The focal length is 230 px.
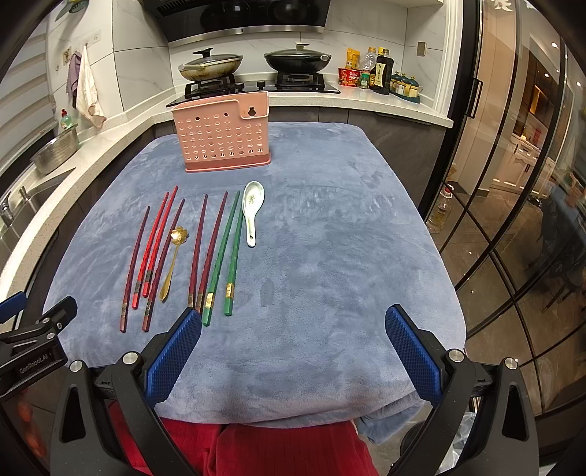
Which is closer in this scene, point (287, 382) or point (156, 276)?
point (287, 382)

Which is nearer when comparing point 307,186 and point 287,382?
point 287,382

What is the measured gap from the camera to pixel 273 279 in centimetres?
26.9

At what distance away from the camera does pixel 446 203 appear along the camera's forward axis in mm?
1226

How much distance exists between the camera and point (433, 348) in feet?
0.234

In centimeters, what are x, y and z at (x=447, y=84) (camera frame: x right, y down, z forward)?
(72.1, -76.4, 67.3)

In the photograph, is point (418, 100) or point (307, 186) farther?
point (418, 100)

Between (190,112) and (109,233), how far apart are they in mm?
269

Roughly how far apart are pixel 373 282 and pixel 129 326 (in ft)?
1.028

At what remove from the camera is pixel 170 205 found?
0.356 meters

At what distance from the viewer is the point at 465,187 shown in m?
1.849

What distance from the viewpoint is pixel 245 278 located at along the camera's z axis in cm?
27.0

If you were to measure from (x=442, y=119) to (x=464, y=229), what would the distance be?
1102 millimetres

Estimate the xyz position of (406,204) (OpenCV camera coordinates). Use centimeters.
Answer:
(20.2, -7.5, 36.9)

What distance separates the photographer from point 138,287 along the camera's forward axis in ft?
0.815

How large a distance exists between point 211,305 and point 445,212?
5.069ft

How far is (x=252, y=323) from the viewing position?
0.759 ft

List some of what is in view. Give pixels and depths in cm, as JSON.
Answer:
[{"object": "blue plush cloth", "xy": [330, 238], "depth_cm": 31.1}]
